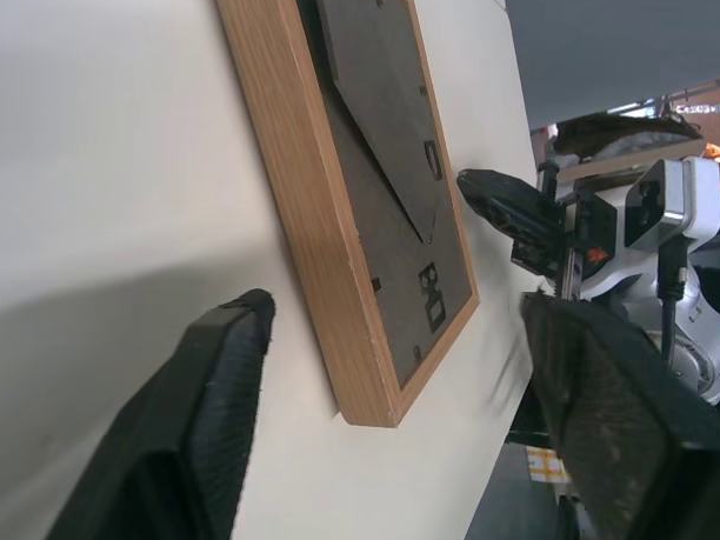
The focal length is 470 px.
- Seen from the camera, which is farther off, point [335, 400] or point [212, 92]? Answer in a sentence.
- My answer is point [335, 400].
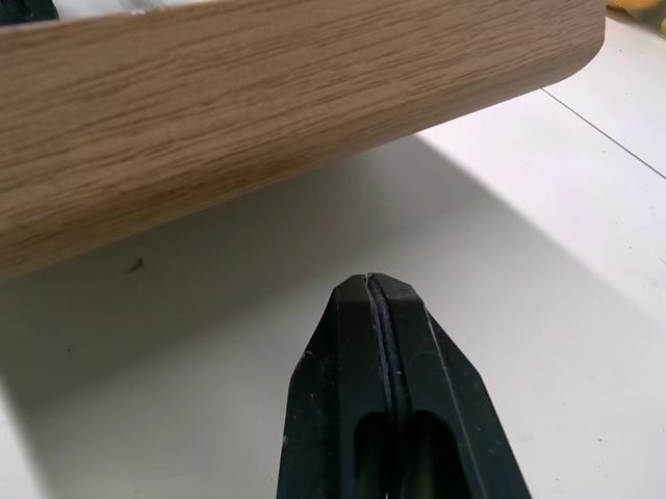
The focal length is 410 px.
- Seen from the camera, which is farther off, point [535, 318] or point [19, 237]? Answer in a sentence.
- My answer is point [535, 318].
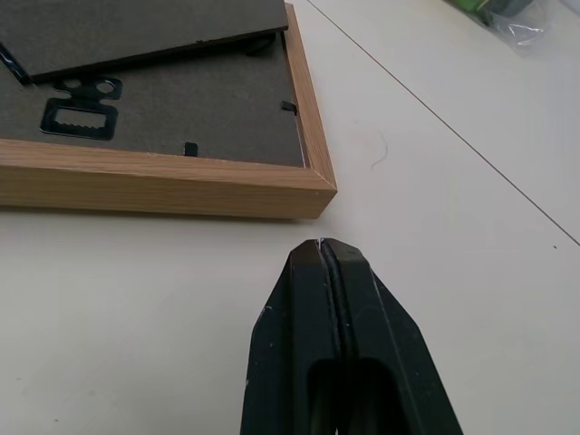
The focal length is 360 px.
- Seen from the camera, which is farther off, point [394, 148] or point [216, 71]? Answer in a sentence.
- My answer is point [394, 148].
